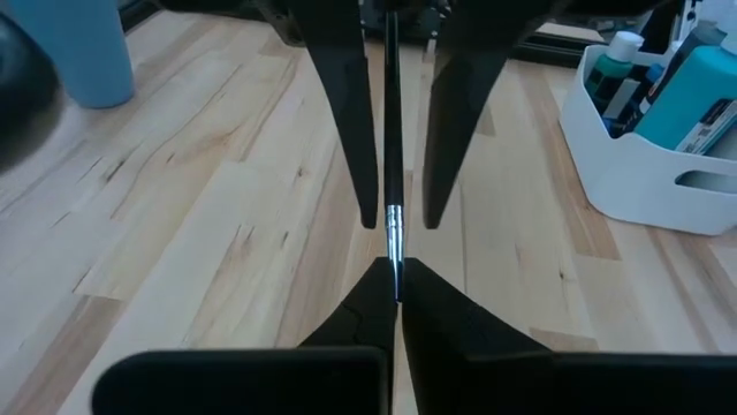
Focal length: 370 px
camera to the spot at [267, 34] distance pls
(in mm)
531

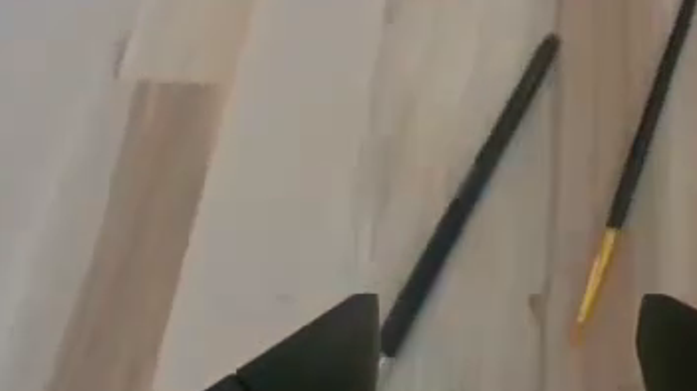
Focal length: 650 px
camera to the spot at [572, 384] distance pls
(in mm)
150

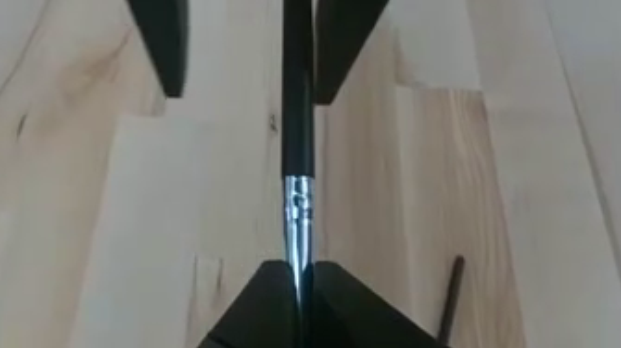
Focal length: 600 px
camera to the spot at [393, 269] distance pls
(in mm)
249

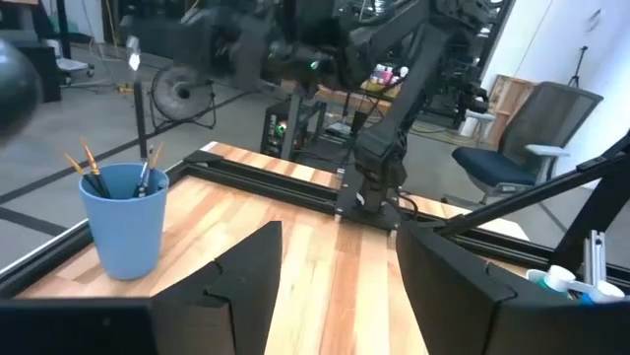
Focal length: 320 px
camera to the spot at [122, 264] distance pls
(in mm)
362

